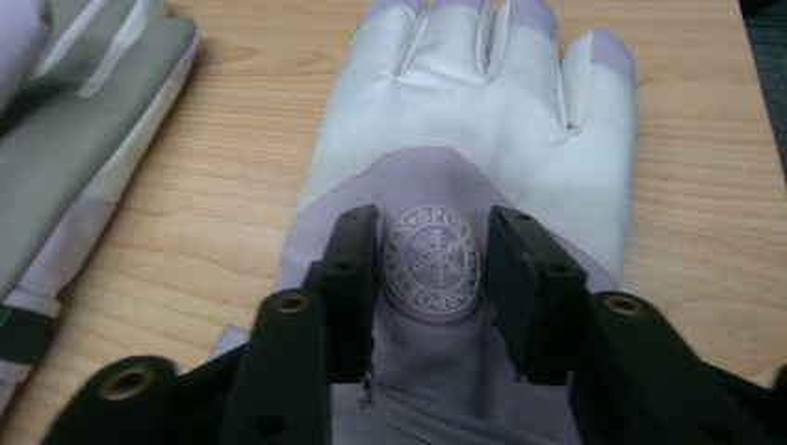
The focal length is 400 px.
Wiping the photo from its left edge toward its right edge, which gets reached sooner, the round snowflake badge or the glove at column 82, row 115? The glove.
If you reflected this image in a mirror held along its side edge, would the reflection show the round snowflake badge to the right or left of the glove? Left.
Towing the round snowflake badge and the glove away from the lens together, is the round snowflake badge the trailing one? Yes.
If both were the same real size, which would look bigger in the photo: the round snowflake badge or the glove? The round snowflake badge.
